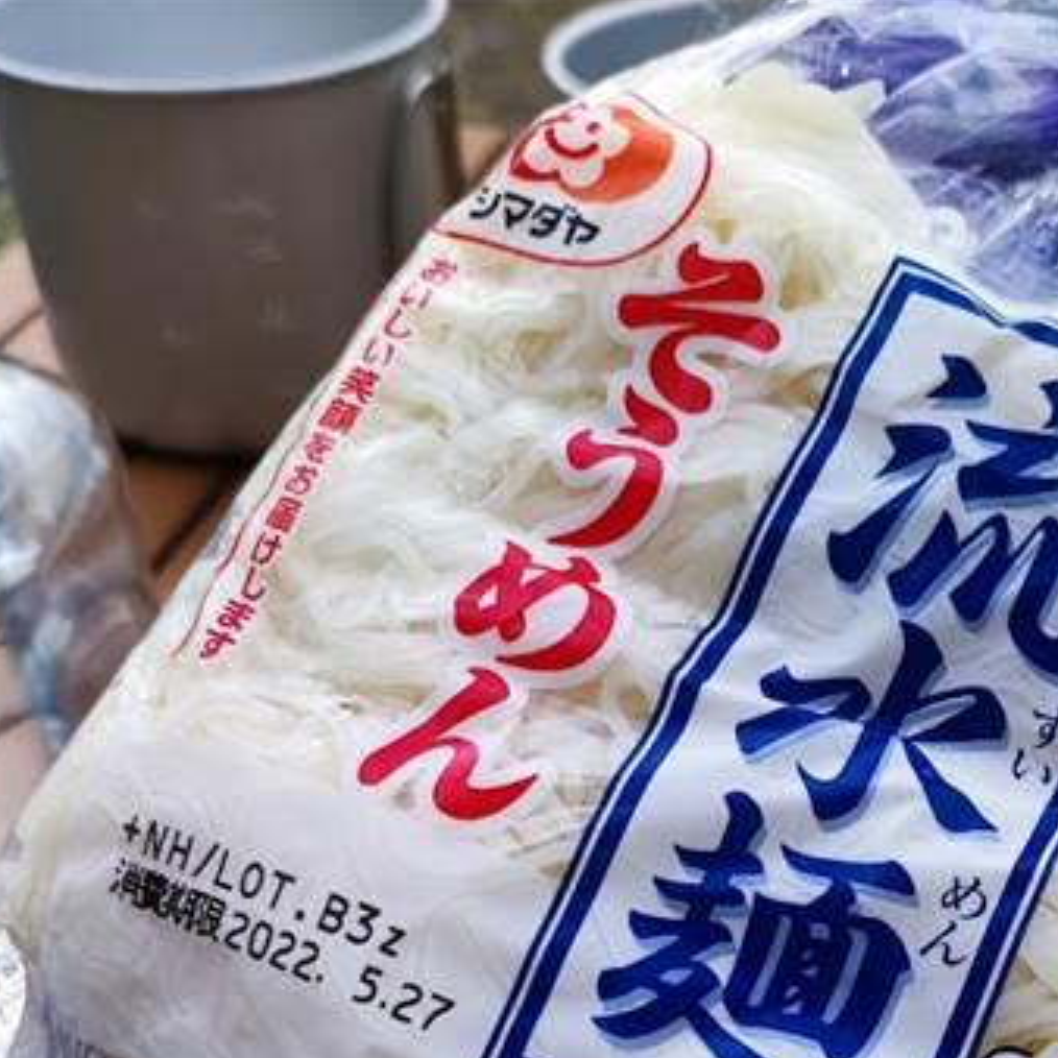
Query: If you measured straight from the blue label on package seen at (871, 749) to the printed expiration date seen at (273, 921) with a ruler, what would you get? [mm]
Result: 68mm
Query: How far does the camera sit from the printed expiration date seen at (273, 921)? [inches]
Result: 12.1in
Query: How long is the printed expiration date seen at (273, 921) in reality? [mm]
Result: 41mm
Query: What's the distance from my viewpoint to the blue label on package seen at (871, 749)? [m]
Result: 0.315m
